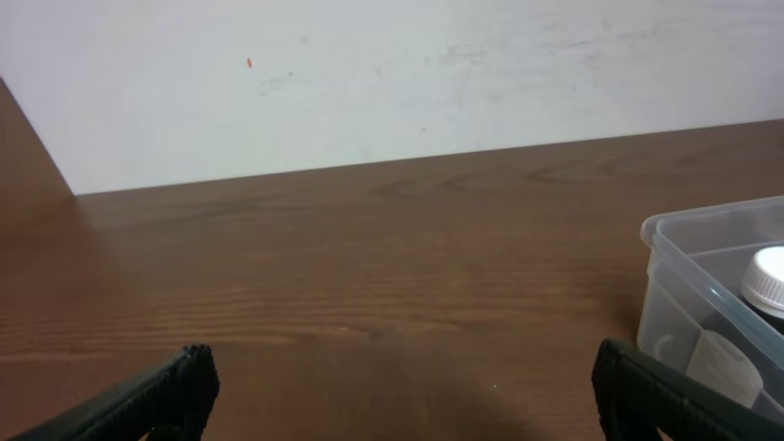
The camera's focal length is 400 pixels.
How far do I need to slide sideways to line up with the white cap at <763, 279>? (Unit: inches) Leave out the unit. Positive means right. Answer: +7
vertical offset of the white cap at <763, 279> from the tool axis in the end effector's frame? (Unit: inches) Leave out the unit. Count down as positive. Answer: +1
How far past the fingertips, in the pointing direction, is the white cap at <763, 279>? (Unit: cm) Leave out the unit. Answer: 8
